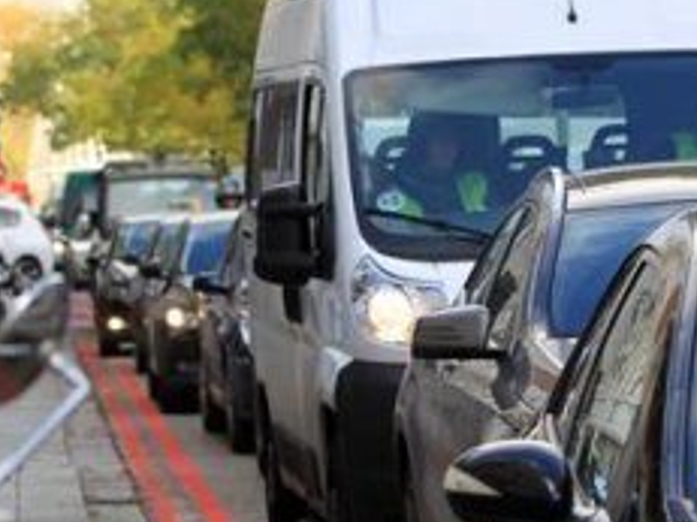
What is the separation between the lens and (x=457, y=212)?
49.0ft

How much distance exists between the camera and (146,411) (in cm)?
3143

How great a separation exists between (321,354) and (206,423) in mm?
13203

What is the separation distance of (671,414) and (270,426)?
10.2 metres

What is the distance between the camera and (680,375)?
7.26m

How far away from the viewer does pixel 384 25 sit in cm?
1554

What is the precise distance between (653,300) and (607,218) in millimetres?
3933

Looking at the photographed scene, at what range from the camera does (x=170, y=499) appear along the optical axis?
71.3 ft

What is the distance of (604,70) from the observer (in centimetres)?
1541

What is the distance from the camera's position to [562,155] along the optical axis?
1533cm

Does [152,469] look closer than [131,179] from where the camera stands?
Yes

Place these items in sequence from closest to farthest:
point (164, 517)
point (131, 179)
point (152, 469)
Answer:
1. point (164, 517)
2. point (152, 469)
3. point (131, 179)

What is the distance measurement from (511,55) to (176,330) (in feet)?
51.4

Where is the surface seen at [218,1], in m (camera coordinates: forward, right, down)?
(71.96, -2.32, -4.65)

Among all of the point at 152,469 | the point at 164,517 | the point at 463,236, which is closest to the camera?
the point at 463,236

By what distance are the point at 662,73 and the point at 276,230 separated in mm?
1716

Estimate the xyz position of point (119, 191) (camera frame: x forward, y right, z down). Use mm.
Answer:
(66760, -3807, -1151)

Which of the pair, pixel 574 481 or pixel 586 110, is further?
pixel 586 110

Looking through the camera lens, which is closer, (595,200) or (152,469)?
(595,200)

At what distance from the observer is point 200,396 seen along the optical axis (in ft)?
96.8

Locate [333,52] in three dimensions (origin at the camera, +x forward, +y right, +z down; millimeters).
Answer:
(15545, -58, -807)

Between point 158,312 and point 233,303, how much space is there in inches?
338

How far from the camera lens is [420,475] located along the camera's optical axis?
12.4 m
